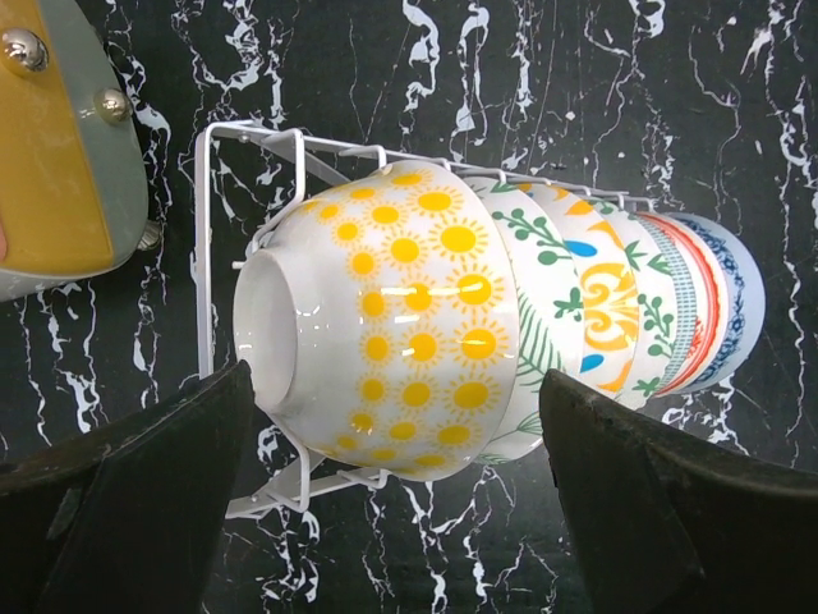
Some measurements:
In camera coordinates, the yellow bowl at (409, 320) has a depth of 14.1 cm.
